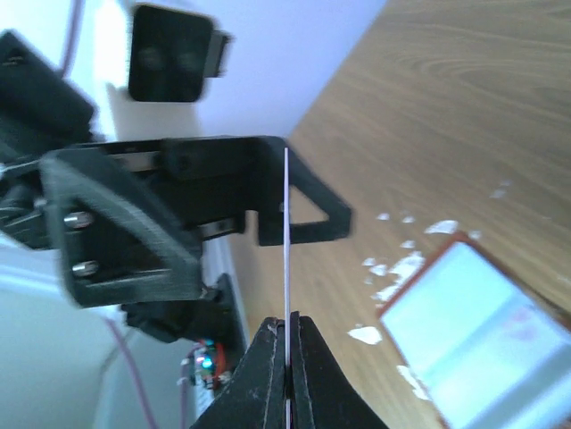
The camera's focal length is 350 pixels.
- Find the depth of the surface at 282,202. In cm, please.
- 19.9 centimetres.
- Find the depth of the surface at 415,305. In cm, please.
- 29.5 centimetres.
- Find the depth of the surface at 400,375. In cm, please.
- 27.9 centimetres.
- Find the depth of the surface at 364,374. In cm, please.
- 30.5 centimetres.
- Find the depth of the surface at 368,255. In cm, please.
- 36.6 centimetres.
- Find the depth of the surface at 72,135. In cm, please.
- 20.4 centimetres.
